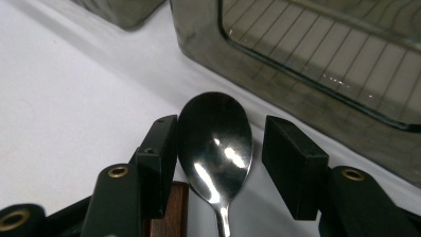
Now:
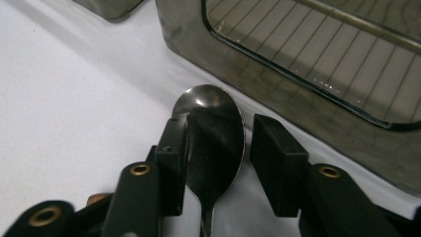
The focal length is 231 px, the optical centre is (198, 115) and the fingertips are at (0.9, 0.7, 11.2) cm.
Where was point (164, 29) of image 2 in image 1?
[179, 35]
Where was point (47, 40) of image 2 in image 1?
[67, 51]
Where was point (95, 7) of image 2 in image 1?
[112, 17]
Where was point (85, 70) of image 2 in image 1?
[105, 79]
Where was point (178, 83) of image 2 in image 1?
[194, 88]
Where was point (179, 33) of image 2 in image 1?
[193, 39]
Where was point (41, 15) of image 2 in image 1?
[61, 27]
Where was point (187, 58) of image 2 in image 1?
[201, 64]
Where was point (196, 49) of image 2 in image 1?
[211, 54]
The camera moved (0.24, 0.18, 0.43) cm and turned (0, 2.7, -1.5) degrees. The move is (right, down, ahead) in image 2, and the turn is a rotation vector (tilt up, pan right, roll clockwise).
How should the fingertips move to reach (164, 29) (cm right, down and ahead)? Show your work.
Same point in image 1: (179, 35)
Lens distortion: small
Corrected for the turn = (179, 35) rotated by (0, -2.7, 1.5) degrees = (170, 34)
Shift in x = 170 - 164 = 6 px, too small to triangulate
Estimated depth ≈ 12.5 cm
Right of the camera = (x - centre x) × depth / focal length = (164 - 198) × 12.5 / 231 = -1.8 cm
Down from the camera = (y - centre y) × depth / focal length = (29 - 115) × 12.5 / 231 = -4.7 cm
Offset = (right, down, depth) - fingertips = (-1.8, -4.7, 12.5) - (0.9, 0.7, 11.2) = (-2.7, -5.4, 1.3) cm
Between the fingers? no
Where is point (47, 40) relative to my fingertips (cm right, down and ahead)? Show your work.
Same point in image 1: (67, 51)
Lens distortion: small
Corrected for the turn = (67, 51) rotated by (0, -2.7, 1.5) degrees = (54, 46)
Shift in x = 54 - 47 = 7 px, too small to triangulate
Estimated depth ≈ 15.0 cm
Right of the camera = (x - centre x) × depth / focal length = (47 - 198) × 15.0 / 231 = -9.8 cm
Down from the camera = (y - centre y) × depth / focal length = (40 - 115) × 15.0 / 231 = -4.9 cm
Offset = (right, down, depth) - fingertips = (-9.8, -4.9, 15.0) - (0.9, 0.7, 11.2) = (-10.7, -5.6, 3.8) cm
Between the fingers? no
